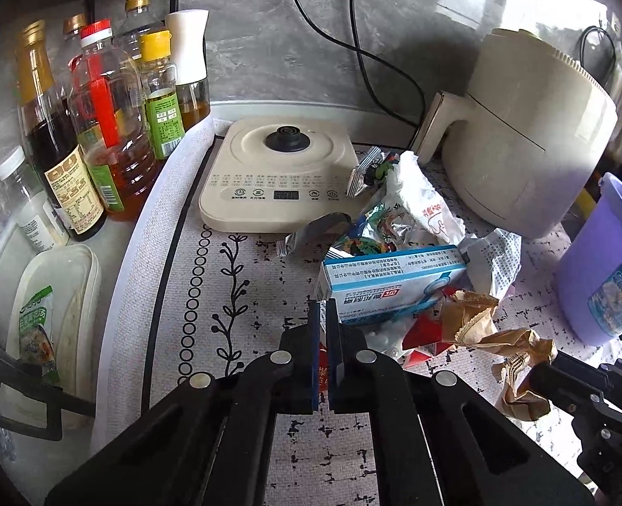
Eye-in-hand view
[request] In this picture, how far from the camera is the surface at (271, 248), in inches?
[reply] Approximately 9.3 inches.
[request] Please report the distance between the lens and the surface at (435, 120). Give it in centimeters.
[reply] It's about 27.0 centimeters away.
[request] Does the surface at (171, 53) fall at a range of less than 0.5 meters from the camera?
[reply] yes
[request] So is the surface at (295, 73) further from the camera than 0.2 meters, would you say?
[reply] yes
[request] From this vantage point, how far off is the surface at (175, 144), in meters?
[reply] The depth is 0.264 meters.
